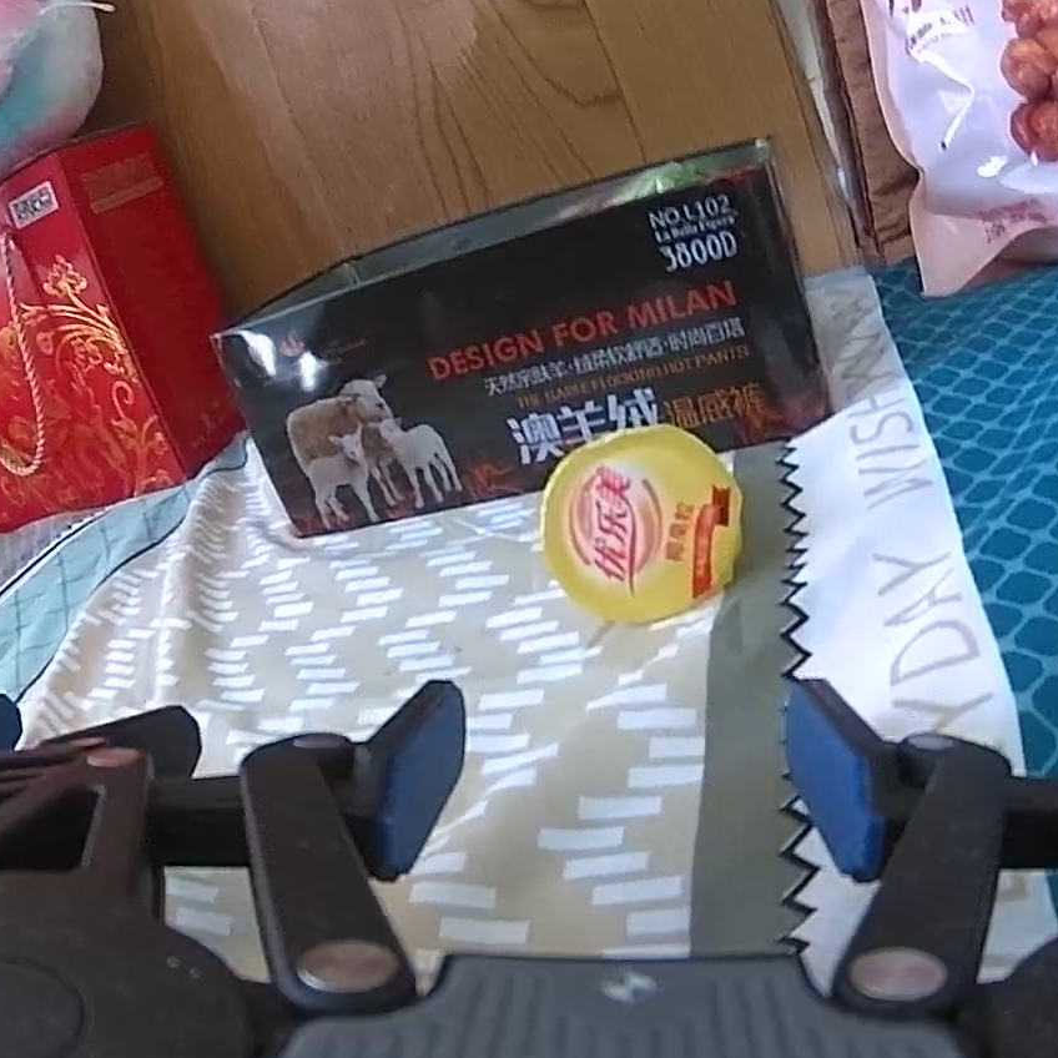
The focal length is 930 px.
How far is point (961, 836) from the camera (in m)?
0.07
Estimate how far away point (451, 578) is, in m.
0.27
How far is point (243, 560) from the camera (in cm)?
33.6
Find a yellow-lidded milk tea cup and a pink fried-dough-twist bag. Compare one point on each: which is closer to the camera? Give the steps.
Yellow-lidded milk tea cup: pixel (641, 530), depth ≈ 22.1 cm
Pink fried-dough-twist bag: pixel (1057, 41), depth ≈ 30.6 cm
Comparison: 22.1 < 30.6
Closer: yellow-lidded milk tea cup
